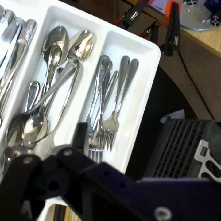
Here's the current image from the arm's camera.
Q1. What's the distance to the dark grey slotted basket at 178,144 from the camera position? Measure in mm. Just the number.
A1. 354

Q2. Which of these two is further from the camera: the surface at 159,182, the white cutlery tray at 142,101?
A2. white cutlery tray at 142,101

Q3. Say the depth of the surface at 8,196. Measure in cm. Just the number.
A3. 8.5

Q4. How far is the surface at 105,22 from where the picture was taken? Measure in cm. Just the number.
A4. 34.4

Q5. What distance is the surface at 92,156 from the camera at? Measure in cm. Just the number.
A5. 36.7

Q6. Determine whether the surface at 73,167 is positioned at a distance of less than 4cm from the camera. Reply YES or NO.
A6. NO

